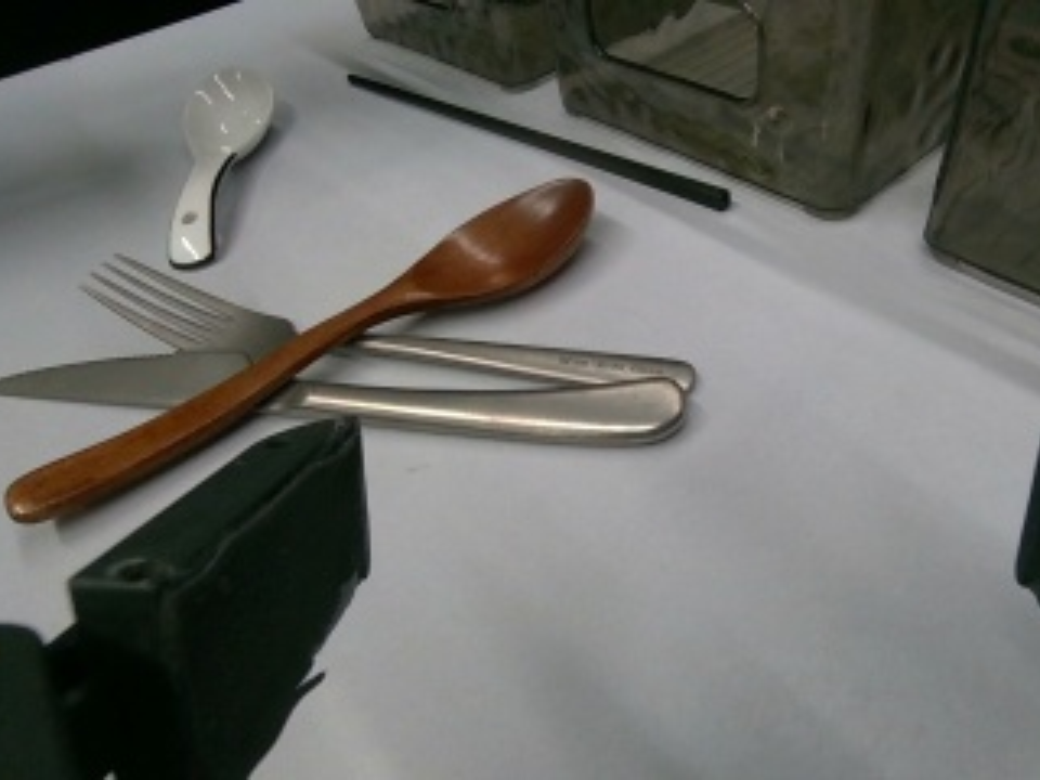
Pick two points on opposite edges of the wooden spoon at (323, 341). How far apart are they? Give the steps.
Real span ~ 17.8 cm
Edge pixels: (3, 502), (593, 207)
Span in pixels = sqrt((593 - 3)**2 + (502 - 207)**2) = 660 px
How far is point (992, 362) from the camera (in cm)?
18.4
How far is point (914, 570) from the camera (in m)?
0.148
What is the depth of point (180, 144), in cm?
34.3
